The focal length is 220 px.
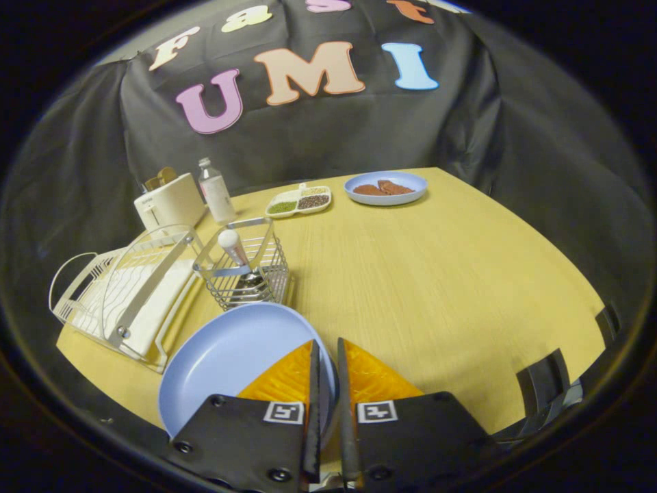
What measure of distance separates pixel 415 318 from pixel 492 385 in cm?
12.7

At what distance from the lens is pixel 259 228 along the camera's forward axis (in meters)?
0.48

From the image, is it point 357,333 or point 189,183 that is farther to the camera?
point 189,183

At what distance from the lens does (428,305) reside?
0.764 ft

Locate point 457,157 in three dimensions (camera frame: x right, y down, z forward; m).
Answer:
(0.495, -0.399, 0.698)

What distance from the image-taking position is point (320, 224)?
1.466ft

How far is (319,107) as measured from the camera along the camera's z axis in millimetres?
645

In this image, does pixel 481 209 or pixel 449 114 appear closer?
pixel 481 209

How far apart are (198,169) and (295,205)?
23.57 inches

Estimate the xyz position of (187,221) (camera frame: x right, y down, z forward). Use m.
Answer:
(-0.392, -0.084, 0.535)

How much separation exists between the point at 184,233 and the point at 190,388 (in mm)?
288

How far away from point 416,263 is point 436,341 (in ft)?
0.45

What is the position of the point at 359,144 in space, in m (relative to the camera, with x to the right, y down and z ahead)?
(0.110, -0.419, 0.723)

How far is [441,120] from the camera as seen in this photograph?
61.2 cm

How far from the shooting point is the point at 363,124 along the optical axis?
0.68 metres

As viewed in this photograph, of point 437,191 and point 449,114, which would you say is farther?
point 449,114

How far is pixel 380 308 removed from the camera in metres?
0.24

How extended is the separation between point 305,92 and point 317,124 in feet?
0.51

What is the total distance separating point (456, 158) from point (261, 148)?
74.2 cm

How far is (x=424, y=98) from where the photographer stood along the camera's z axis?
577mm

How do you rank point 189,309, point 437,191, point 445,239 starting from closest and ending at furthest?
1. point 189,309
2. point 445,239
3. point 437,191

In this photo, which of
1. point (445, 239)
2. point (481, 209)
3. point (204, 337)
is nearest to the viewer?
point (204, 337)

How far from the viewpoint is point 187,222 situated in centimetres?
53.0
